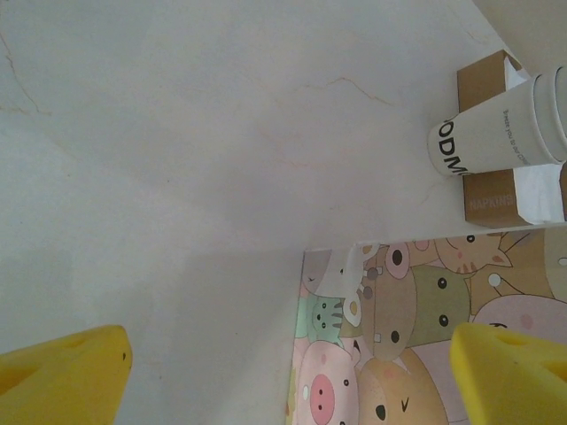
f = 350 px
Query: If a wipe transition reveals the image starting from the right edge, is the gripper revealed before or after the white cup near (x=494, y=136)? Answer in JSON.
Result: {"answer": "after"}
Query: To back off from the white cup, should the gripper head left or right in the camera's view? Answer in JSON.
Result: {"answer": "left"}
